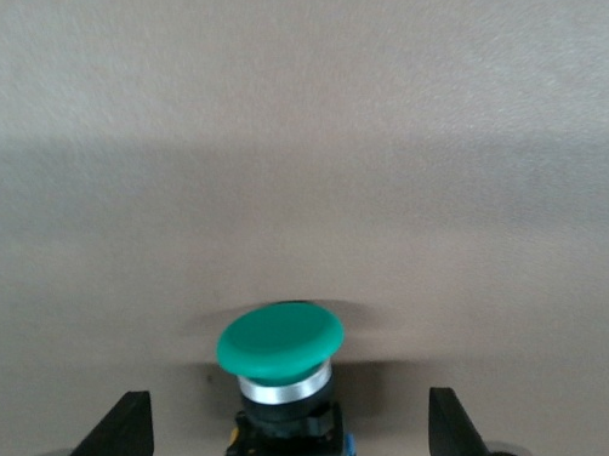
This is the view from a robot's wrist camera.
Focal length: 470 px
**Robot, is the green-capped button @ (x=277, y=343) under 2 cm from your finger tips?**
No

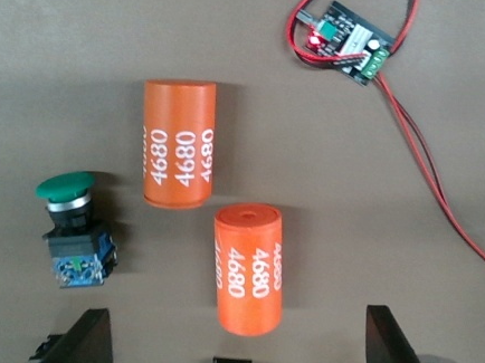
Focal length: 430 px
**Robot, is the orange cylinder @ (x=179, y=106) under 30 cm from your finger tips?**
Yes

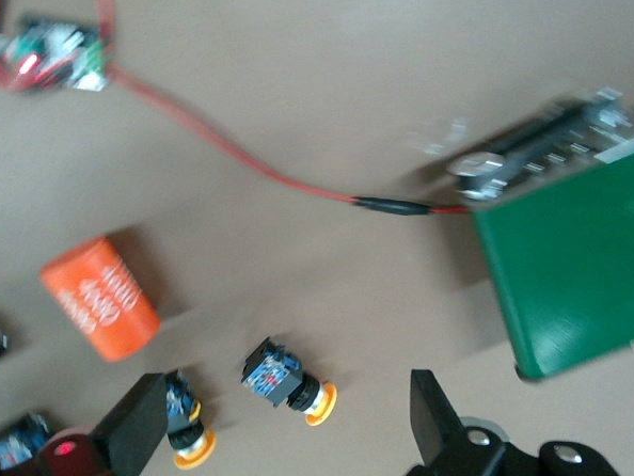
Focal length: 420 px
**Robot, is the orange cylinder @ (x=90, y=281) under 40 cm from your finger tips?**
Yes

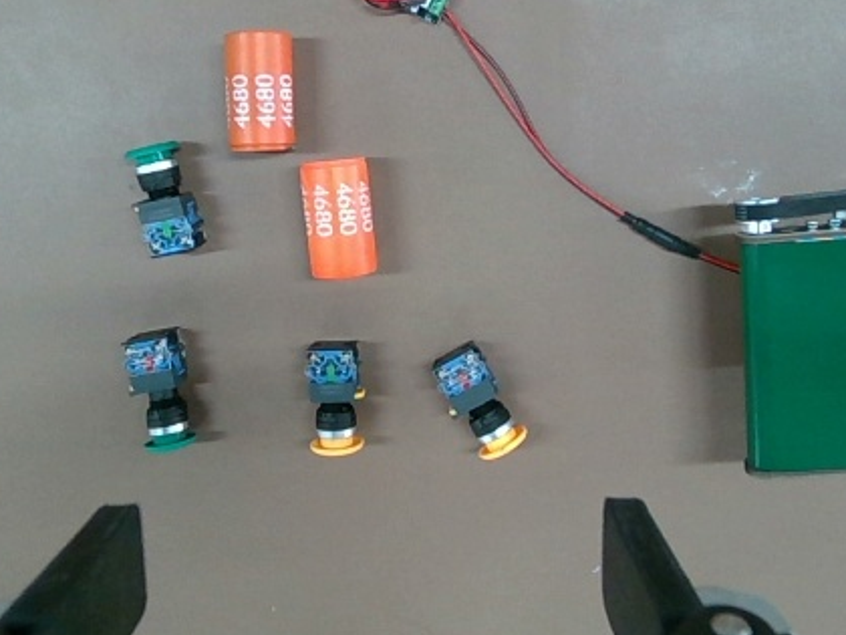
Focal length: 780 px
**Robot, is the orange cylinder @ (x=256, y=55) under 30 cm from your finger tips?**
No

